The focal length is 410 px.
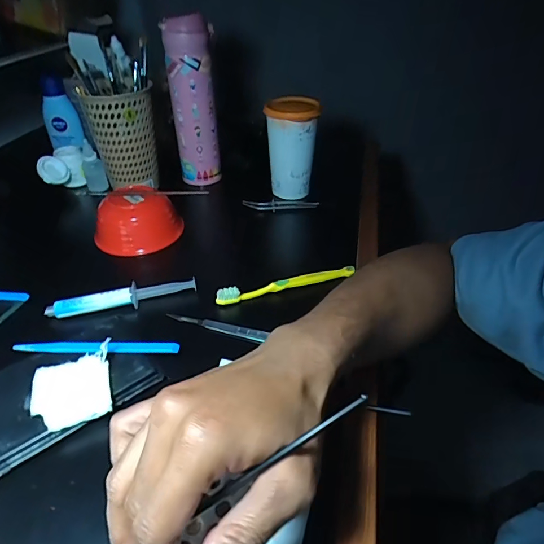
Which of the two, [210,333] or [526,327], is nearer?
[526,327]

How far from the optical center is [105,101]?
51.5 cm

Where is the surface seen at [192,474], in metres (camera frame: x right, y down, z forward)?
(-0.036, 0.091, 0.182)

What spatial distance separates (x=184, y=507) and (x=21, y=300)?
0.331 meters

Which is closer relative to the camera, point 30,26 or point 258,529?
point 258,529

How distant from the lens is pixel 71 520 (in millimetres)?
264

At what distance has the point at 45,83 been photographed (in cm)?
59.1

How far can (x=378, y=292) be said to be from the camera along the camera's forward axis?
0.316 meters

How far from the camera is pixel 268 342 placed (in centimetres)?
26.1

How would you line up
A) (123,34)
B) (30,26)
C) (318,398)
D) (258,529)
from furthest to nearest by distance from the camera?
(123,34), (30,26), (318,398), (258,529)

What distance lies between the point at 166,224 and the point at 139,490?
364 mm

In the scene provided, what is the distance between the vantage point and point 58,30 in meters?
0.620

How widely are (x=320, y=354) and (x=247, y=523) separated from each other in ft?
0.326

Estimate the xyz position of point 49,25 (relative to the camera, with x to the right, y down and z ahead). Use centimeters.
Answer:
(-33.7, -37.4, 61.8)

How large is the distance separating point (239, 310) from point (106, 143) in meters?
0.315

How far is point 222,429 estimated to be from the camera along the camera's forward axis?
0.622 feet

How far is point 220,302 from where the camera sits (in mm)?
412

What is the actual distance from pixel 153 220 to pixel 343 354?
32.7 cm

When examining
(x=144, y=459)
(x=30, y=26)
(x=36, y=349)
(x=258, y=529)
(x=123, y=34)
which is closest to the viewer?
(x=258, y=529)

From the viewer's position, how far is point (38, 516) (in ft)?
0.858

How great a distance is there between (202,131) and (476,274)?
1.370 feet

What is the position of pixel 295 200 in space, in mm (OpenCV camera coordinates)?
(33, -102, 581)

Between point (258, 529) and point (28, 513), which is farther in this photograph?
point (28, 513)
